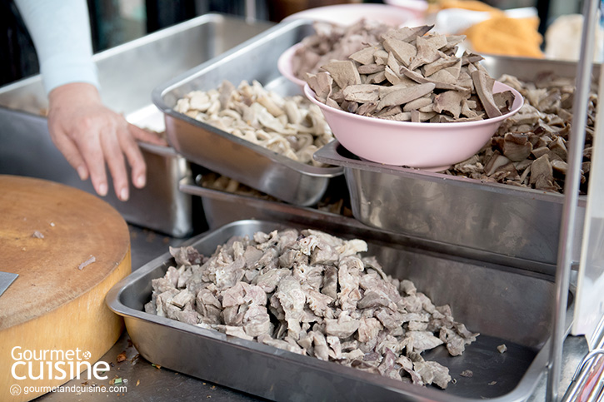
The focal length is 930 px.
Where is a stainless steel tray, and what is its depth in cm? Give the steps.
Position in the image: (306, 215)
Opposite edges: (182, 191), (552, 268)
Span in the image = √((552 − 182)² + (268 − 191)²) = 378 px
True span ≈ 50.0 cm
Depth = focal length × true span / span in the image = 930 × 50.0 / 378 = 123.0 cm
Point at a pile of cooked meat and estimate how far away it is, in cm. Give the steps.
Position in the image: (312, 304)
Opposite edges: (167, 269), (475, 339)
Span in the image = √((475 − 167)² + (339 − 269)²) = 316 px
True span ≈ 35.4 cm
Depth = focal length × true span / span in the image = 930 × 35.4 / 316 = 104.2 cm
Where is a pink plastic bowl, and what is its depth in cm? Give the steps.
Position in the image: (412, 136)
Opposite edges: (334, 135), (491, 136)
Span in the image = √((491 − 334)² + (136 − 135)²) = 157 px
True span ≈ 17.5 cm
Depth = focal length × true span / span in the image = 930 × 17.5 / 157 = 103.7 cm
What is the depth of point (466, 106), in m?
1.03
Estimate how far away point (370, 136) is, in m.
1.04
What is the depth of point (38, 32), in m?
1.39
